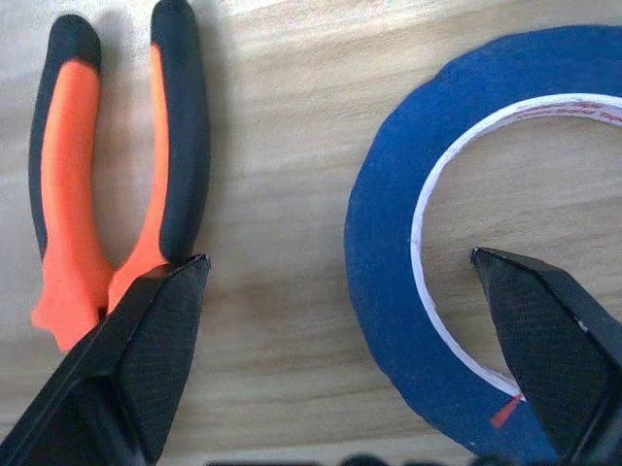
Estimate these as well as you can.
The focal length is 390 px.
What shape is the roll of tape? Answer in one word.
Round
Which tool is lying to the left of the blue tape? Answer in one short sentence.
A pair of pliers is lying to the left of the blue tape.
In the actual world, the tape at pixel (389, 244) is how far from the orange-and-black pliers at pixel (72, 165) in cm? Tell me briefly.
About 9.3 cm.
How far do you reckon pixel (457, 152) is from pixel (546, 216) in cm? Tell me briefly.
Around 3.0 cm.
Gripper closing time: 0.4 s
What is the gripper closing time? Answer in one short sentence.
The gripper closing time is 0.4 s.
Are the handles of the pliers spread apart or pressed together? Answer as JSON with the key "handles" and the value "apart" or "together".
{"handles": "apart"}
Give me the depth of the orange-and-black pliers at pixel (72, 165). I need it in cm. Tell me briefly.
Roughly 11.0 cm from the viewpoint.
